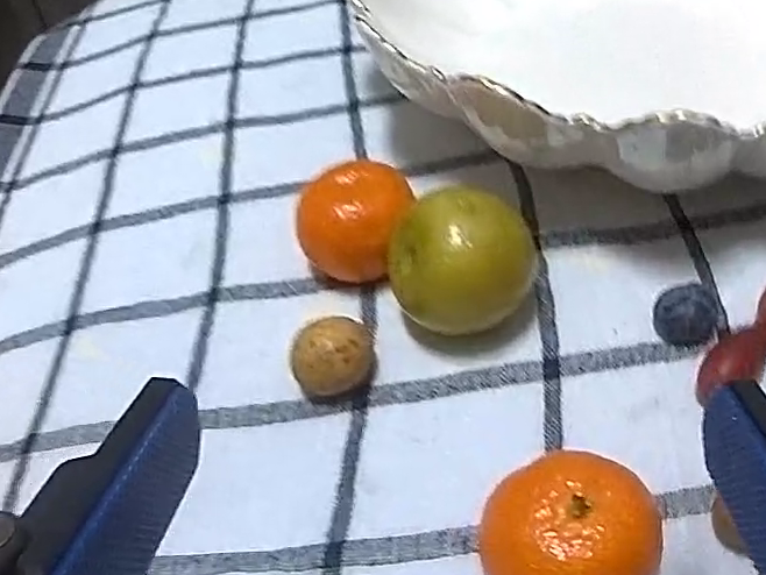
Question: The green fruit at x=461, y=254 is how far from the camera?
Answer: 21.5cm

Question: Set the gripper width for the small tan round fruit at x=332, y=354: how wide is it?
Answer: 2.7cm

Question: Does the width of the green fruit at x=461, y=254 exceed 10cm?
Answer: no

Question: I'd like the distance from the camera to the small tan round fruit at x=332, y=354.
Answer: 21.4cm

